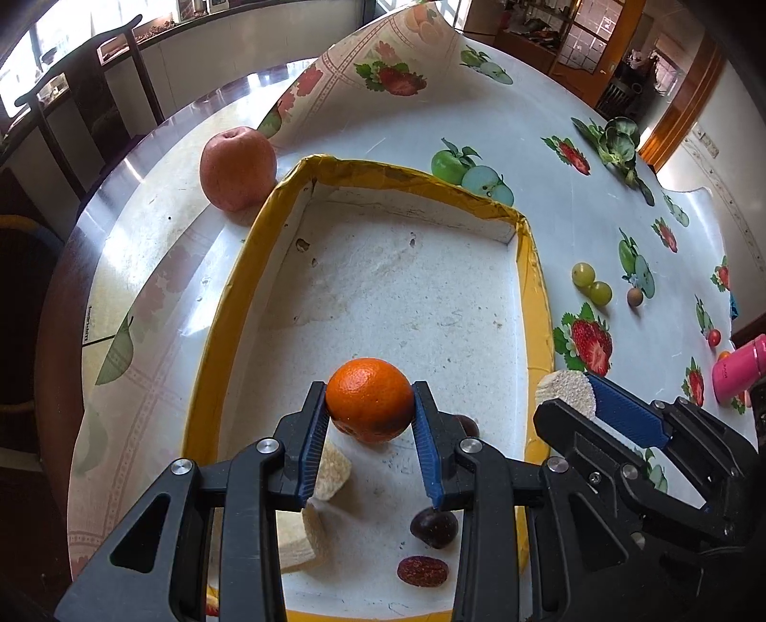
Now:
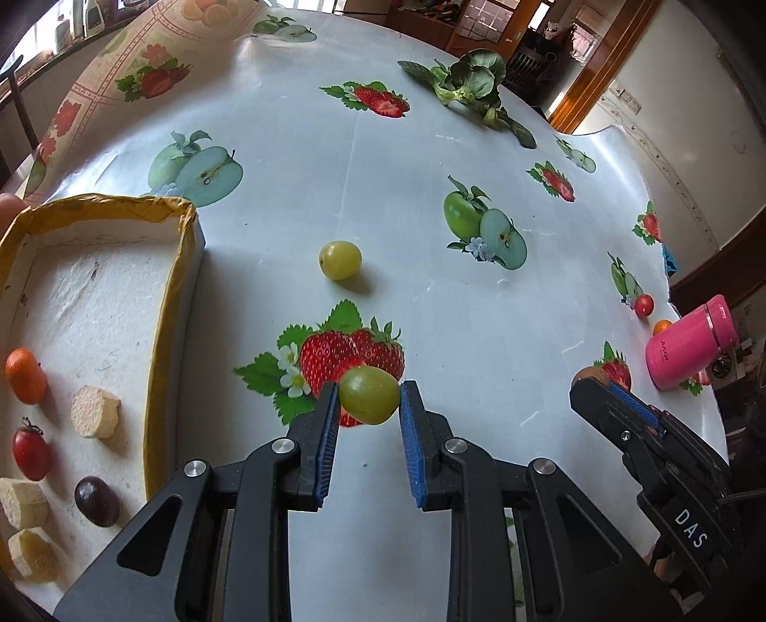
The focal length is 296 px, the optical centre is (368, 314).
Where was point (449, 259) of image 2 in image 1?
[622, 284]
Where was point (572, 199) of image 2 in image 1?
[676, 250]
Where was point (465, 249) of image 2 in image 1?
[629, 280]
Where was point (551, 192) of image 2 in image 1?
[664, 243]
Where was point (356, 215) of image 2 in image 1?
[581, 246]
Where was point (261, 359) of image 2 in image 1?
[556, 331]
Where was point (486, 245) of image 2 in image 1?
[638, 280]
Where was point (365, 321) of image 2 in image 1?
[595, 317]
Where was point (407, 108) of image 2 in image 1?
[588, 166]
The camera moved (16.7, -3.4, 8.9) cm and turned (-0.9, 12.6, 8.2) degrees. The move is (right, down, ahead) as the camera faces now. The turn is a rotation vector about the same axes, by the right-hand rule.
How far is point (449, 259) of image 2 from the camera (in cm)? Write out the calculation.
Match in image 1: (622, 284)
Lens distortion: too large to triangulate
Depth: about 21.5 cm
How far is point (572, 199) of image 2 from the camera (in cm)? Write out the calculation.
Match in image 1: (676, 250)
Lens distortion: too large to triangulate
Depth: about 30.7 cm
